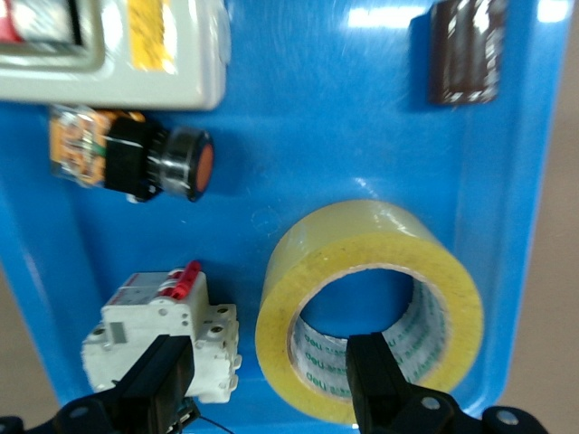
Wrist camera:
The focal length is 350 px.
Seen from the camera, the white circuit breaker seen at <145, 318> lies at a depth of 17.7 cm.
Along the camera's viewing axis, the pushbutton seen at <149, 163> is 15.5 cm out.
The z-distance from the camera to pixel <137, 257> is 20.5 cm.
